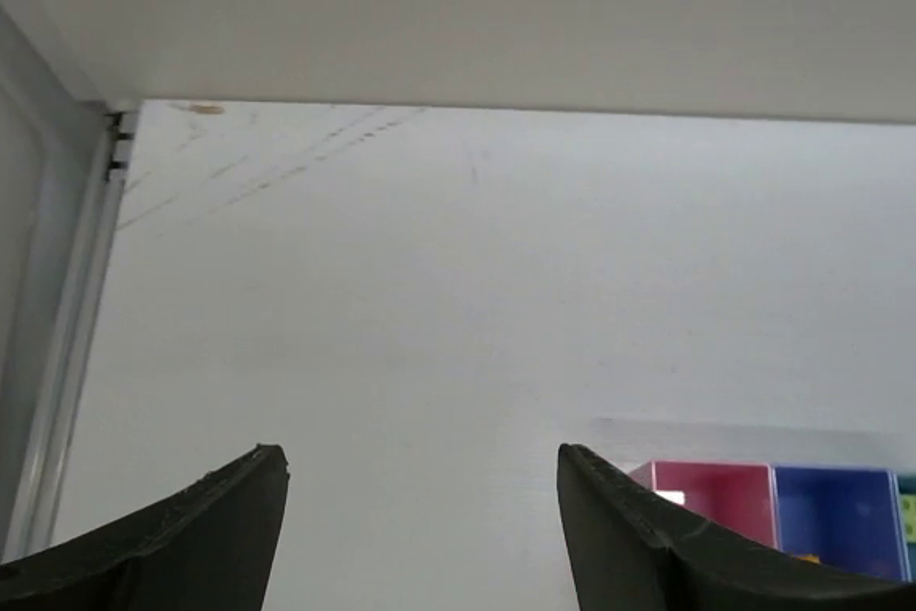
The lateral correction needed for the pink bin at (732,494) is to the right.
